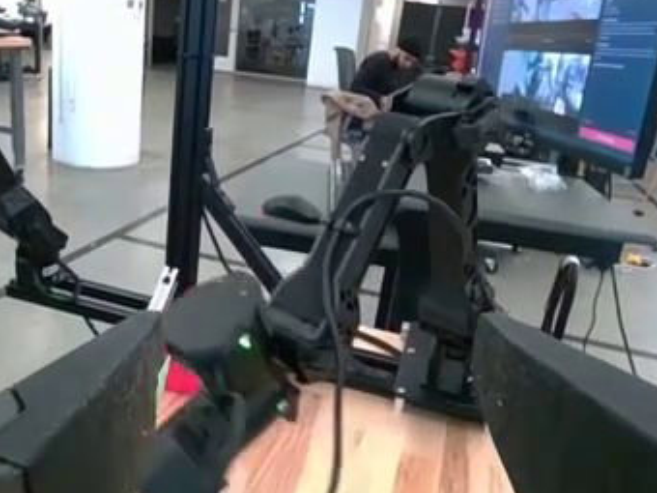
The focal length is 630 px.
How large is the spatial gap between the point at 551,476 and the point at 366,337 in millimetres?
846

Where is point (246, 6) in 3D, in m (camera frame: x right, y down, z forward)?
(-0.702, -2.026, 5.214)

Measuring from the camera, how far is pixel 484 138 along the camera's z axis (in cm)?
56.5

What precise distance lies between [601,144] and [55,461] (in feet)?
3.53

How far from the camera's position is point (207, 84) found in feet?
2.44

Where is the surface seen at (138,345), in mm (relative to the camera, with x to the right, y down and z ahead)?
(-27, 14, 87)

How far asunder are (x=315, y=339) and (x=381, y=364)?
388 millimetres

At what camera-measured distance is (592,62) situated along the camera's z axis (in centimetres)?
105.6

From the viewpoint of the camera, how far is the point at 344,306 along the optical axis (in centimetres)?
50.1

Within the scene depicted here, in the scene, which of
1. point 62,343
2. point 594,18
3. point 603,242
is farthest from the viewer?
point 62,343

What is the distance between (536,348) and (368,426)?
673 mm

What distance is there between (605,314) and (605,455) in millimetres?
3568

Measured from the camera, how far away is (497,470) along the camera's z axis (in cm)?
70.1

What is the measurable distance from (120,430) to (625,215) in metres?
1.32

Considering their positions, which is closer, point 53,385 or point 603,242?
point 53,385

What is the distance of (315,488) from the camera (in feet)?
2.05

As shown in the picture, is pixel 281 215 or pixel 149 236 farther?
pixel 149 236

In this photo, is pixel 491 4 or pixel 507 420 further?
pixel 491 4

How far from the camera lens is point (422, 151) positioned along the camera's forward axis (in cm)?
52.7

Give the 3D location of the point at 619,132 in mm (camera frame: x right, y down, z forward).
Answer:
(429, -171, 980)

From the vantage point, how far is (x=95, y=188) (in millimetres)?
4090

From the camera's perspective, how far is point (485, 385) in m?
0.10

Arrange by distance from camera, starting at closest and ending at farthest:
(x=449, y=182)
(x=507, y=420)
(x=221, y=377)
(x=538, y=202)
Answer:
1. (x=507, y=420)
2. (x=221, y=377)
3. (x=449, y=182)
4. (x=538, y=202)
